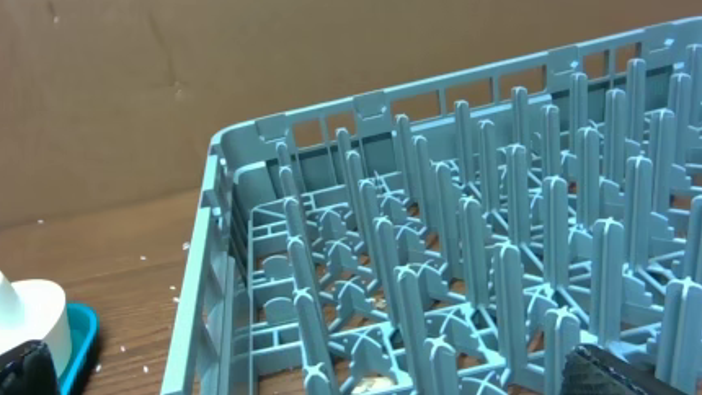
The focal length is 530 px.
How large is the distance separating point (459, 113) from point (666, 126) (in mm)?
155

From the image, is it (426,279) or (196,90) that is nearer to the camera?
(426,279)

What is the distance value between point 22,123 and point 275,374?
45.3 centimetres

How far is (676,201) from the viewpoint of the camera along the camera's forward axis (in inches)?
17.35

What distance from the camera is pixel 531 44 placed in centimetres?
59.4

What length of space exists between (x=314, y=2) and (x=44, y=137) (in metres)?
0.350

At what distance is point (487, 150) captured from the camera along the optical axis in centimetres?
44.5

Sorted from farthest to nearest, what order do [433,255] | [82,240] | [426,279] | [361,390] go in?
[82,240] → [433,255] → [426,279] → [361,390]

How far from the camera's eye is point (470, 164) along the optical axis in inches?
18.88

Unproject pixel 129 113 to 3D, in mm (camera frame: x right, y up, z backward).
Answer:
(-254, 96, -585)

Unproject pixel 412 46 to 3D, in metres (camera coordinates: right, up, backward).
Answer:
(0.066, 0.166, -0.581)

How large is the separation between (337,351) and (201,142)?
0.361m

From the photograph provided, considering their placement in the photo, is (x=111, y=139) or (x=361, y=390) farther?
(x=111, y=139)

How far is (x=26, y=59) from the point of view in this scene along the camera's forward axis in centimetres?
54.5

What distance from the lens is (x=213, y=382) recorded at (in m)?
0.251

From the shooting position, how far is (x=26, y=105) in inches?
22.37

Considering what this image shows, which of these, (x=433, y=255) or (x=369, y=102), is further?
(x=369, y=102)

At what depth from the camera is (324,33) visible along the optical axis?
56.6 cm

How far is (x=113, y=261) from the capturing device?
20.21 inches

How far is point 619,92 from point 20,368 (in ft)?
1.562

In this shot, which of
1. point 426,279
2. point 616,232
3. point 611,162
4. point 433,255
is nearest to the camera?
point 616,232

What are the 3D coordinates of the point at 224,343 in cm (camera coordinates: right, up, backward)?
(-6.9, -7.9, -28.6)

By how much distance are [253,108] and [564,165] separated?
0.328m
